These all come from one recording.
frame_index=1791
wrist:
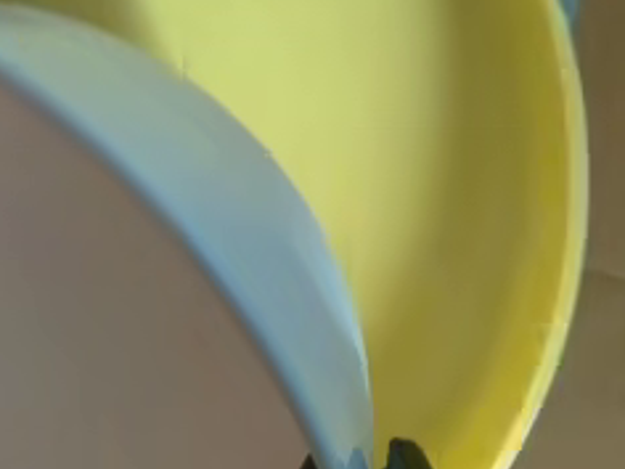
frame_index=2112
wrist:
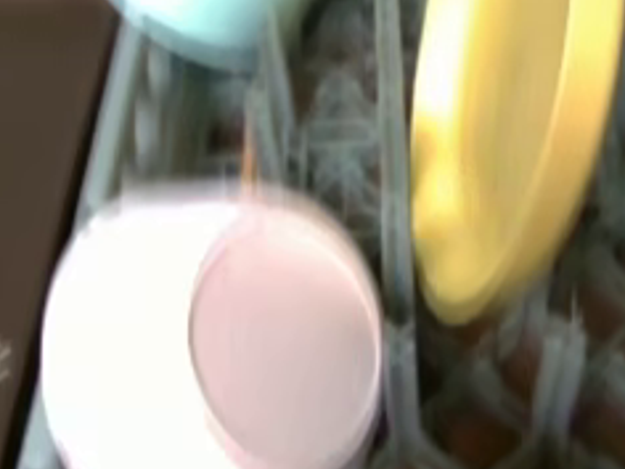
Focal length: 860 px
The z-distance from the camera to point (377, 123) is 41.0 centimeters.
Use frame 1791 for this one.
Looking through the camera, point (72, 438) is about 13.8 centimeters away.
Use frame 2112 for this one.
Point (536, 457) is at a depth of 32.8 centimeters.
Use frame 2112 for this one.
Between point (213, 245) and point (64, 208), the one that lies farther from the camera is point (64, 208).
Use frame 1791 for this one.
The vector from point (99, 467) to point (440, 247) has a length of 7.0 centimeters.
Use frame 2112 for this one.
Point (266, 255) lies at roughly 27.0 centimeters from the camera.
